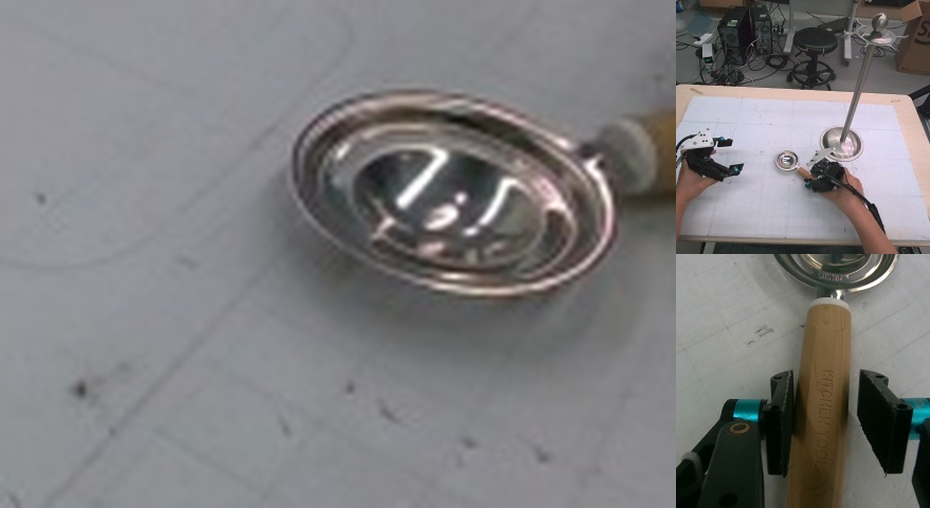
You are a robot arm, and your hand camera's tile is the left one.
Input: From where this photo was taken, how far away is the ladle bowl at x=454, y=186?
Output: The camera is 25.3 centimeters from the ladle bowl at x=454, y=186.
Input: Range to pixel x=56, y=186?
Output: Close to 24.8 centimeters.
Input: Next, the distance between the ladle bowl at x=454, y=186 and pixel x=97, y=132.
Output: They're about 8.8 centimeters apart.
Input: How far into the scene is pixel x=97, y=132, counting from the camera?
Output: 26.4 centimeters, roughly.
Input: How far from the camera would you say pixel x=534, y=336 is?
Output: I'd say 23.3 centimeters.
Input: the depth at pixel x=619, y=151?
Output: Roughly 26.1 centimeters.
